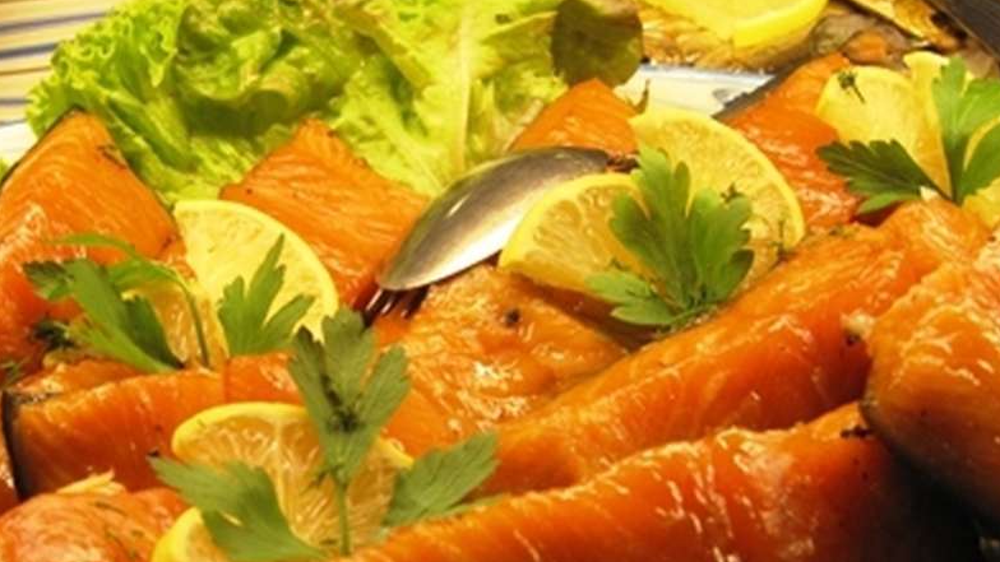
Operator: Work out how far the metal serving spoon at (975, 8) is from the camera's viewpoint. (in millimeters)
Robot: 818 mm
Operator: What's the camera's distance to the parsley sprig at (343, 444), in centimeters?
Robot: 52.6 cm
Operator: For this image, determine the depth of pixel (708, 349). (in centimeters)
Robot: 55.3 cm
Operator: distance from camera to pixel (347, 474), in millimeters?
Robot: 523 mm
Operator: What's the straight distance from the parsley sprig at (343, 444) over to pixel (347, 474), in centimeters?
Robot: 0.7 cm
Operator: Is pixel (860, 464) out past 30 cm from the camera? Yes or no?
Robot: yes
